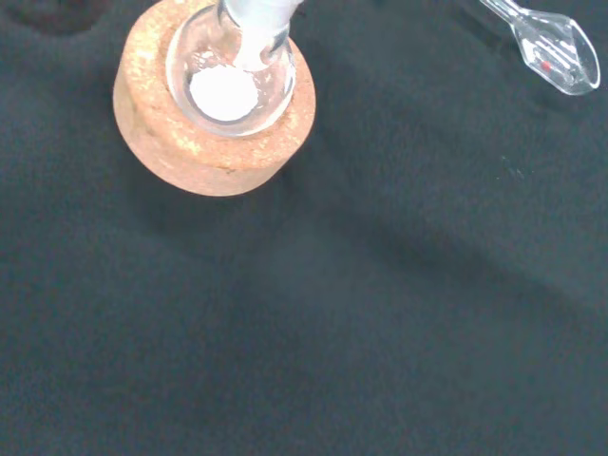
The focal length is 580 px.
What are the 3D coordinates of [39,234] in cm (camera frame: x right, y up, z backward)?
(-9.5, -0.2, -20.8)

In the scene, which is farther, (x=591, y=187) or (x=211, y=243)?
(x=591, y=187)

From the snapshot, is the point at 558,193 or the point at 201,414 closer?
the point at 201,414

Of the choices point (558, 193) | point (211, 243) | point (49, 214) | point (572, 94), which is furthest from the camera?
point (572, 94)

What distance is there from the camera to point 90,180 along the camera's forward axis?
0.727 feet

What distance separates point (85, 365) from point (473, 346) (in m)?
0.175

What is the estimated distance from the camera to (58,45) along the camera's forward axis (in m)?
0.233

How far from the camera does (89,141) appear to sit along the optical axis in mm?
226

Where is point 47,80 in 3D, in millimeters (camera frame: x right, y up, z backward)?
(-100, 58, -226)

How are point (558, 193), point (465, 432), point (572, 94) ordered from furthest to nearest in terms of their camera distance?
point (572, 94)
point (558, 193)
point (465, 432)

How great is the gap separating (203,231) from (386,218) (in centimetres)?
9.2

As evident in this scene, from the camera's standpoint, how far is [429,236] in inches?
11.40

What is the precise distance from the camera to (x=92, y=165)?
0.224m

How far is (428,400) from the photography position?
25.9cm

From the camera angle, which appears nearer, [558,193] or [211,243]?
[211,243]

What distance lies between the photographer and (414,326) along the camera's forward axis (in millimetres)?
268

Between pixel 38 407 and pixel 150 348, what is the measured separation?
40 mm

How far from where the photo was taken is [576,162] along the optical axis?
361mm

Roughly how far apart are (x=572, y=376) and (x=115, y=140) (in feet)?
0.824

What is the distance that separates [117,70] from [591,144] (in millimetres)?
293

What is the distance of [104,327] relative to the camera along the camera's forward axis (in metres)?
0.208

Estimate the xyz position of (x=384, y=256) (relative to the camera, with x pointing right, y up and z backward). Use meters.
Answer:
(0.037, -0.013, -0.273)

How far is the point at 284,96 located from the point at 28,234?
0.353 feet
